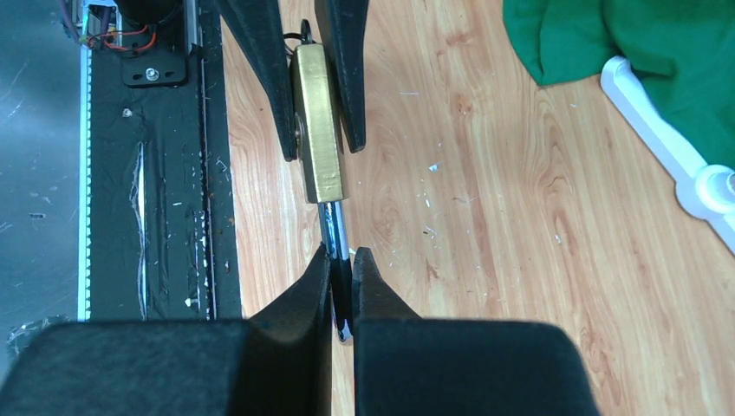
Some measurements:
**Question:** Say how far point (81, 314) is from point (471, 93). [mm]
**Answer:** 483 mm

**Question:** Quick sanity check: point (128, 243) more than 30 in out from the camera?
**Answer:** nope

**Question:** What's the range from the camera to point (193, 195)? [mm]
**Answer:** 402 mm

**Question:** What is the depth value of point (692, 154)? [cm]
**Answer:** 42.0 cm

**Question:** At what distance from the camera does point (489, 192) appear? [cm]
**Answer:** 42.0 cm

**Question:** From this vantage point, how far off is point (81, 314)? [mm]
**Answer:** 370 mm

